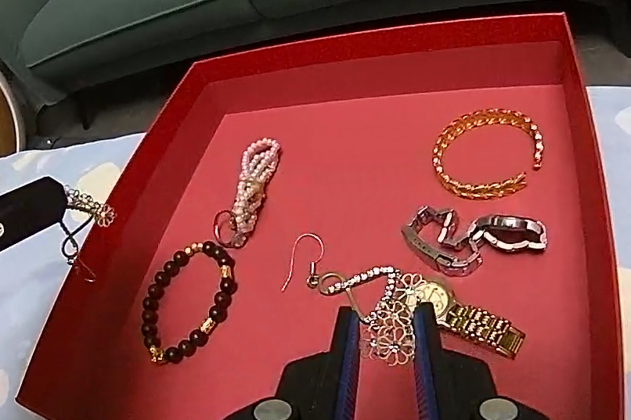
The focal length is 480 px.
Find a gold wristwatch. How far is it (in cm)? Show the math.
Location: (472, 323)
Endpoints: (409, 287), (520, 346)
Size in the image = sqrt((520 - 409)**2 + (346 - 287)**2) = 126 px
Physical size ~ 5.1 cm
Distance from the camera = focal length * physical size / size in the image = 480 * 5.1 / 126 = 19.4 cm
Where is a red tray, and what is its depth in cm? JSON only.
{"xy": [355, 108], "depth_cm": 29.8}
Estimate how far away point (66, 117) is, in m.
1.319
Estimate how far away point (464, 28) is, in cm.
25.1
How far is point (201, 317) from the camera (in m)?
0.224
